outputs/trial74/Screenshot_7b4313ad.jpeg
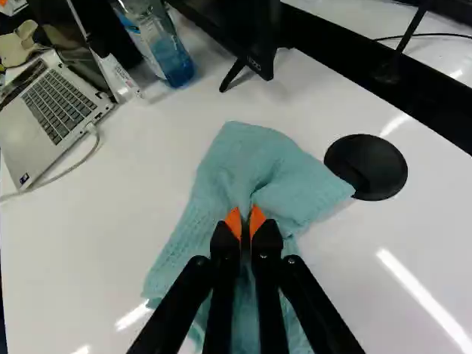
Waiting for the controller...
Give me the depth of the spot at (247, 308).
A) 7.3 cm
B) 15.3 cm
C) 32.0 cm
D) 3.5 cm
B)
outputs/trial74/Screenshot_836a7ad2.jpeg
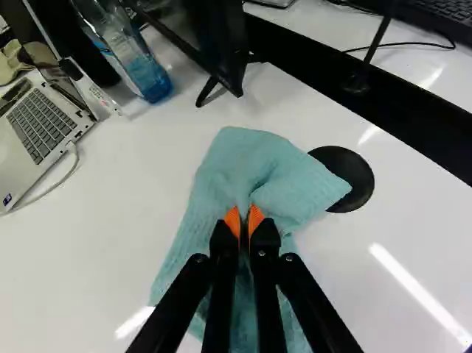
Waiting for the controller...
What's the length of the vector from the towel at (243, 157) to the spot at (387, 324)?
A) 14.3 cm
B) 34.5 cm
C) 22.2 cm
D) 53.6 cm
C)
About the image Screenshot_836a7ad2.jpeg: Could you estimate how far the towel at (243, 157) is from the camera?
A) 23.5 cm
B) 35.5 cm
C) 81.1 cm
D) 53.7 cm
A)
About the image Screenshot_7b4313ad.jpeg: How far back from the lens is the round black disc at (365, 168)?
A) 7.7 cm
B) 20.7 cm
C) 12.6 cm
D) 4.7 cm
B)
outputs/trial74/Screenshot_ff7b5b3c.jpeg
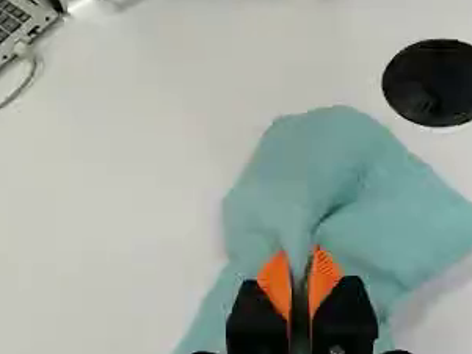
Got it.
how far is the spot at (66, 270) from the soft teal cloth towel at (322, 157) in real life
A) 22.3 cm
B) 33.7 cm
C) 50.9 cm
A)
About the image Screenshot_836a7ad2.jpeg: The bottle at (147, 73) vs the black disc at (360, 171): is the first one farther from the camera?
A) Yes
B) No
A)
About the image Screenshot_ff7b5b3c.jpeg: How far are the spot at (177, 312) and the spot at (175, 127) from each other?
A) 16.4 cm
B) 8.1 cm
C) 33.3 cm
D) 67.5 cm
A)
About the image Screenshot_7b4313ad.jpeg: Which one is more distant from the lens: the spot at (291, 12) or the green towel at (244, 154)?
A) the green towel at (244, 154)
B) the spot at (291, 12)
B)
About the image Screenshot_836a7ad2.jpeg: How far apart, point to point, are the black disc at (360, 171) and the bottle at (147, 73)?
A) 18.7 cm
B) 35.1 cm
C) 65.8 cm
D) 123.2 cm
B)
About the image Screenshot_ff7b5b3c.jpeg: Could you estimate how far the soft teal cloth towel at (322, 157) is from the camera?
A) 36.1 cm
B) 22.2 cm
B)
